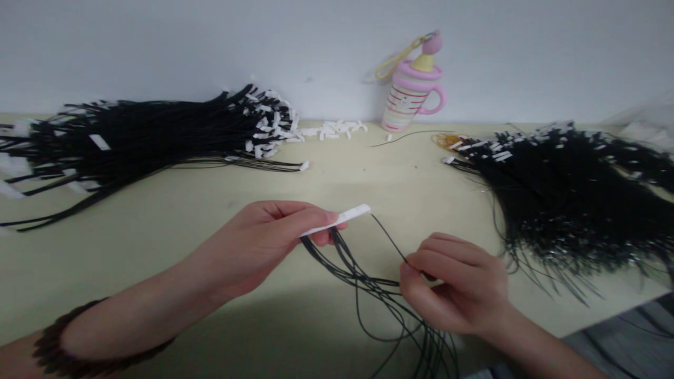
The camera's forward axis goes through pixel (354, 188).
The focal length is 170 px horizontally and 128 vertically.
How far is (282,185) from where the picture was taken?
0.289 m

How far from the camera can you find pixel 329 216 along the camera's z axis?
126 millimetres

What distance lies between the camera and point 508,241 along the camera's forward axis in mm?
275

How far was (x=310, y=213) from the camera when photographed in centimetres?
11.8

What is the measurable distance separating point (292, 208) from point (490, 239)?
0.325 meters

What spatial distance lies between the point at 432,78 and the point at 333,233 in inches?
16.59

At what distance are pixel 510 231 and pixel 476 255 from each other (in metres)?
0.251

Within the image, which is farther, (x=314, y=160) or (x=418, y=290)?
(x=314, y=160)

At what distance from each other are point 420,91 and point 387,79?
0.320ft

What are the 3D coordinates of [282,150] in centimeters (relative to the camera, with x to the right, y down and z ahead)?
(-15.0, -10.6, 34.6)

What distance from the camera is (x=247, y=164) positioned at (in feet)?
0.980

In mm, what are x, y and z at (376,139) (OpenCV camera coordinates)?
(54, -164, 417)

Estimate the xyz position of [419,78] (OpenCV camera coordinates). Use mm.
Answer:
(126, -288, 327)

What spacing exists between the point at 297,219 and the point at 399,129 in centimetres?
44.1

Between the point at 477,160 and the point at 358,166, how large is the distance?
0.289m

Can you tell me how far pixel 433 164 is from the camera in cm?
38.6

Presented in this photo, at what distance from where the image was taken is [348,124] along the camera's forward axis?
44.1 centimetres

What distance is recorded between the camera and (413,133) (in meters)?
0.468

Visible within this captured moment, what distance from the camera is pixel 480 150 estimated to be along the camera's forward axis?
0.418m
